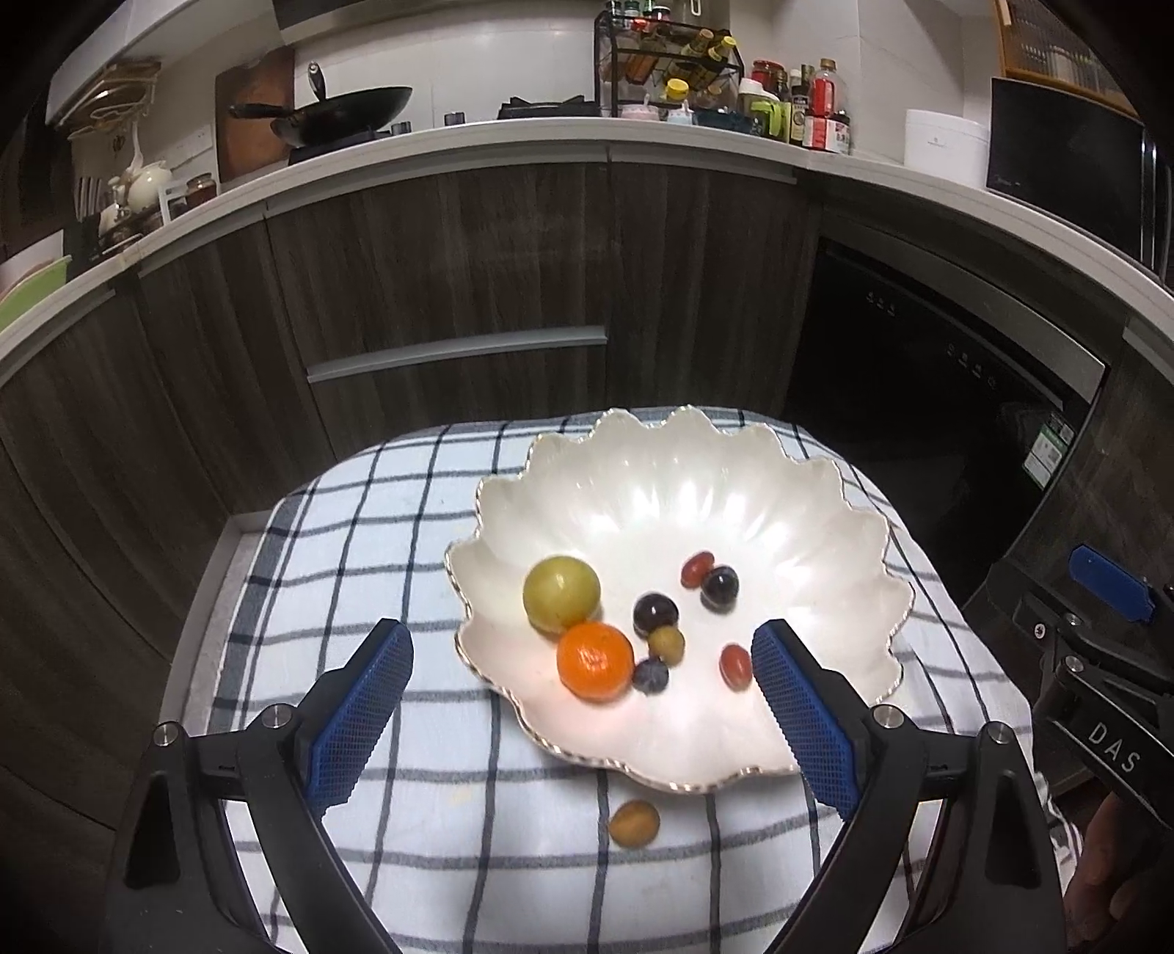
Operator: Considering only the image's vertical axis, to reach the scalloped white bowl @ <734, 500>, which way does the tangerine need to move?
Robot: up
Operator: To end up at the tangerine, does the scalloped white bowl @ <734, 500> have to move farther from the camera or closer to it?
Robot: closer
Operator: Is the tangerine narrow enough relative to a 6 cm gripper opening?
Robot: Yes.
